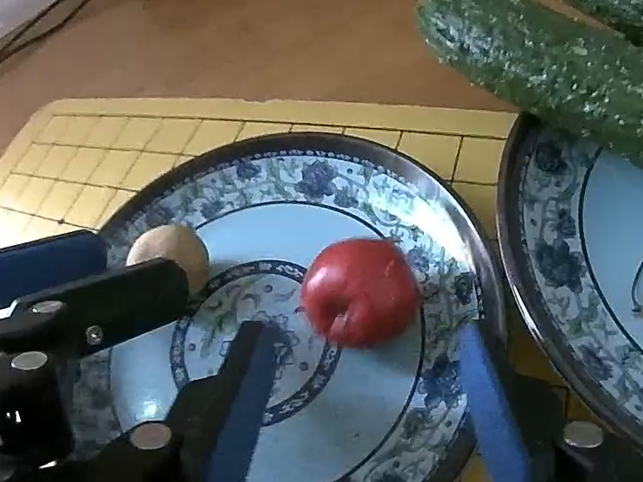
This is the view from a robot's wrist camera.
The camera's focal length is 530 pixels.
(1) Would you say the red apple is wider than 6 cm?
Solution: No.
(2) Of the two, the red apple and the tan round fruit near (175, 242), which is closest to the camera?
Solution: The red apple.
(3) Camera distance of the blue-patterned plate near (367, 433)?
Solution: 12.9 cm.
